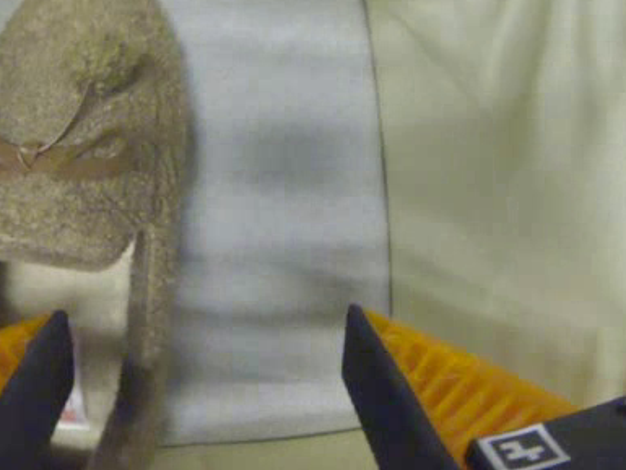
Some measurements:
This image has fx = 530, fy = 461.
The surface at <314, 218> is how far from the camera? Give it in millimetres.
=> 220 mm
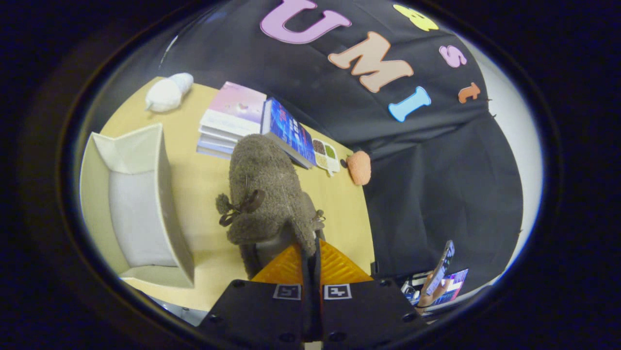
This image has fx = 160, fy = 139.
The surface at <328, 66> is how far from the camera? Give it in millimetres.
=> 523 mm
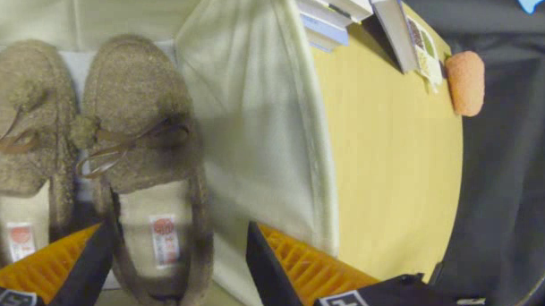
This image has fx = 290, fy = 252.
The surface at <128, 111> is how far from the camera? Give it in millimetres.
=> 182 mm
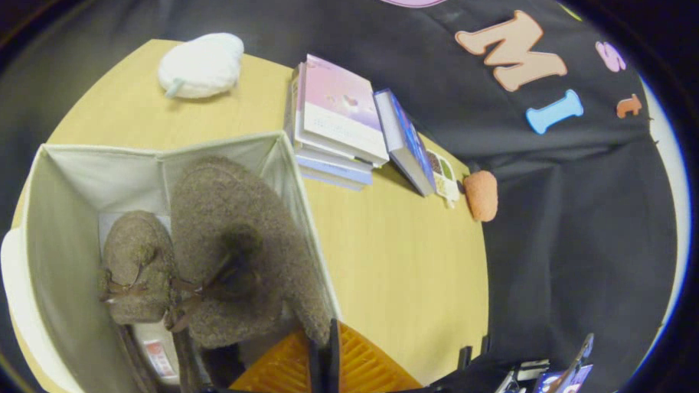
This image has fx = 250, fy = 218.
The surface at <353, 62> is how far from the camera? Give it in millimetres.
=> 656 mm
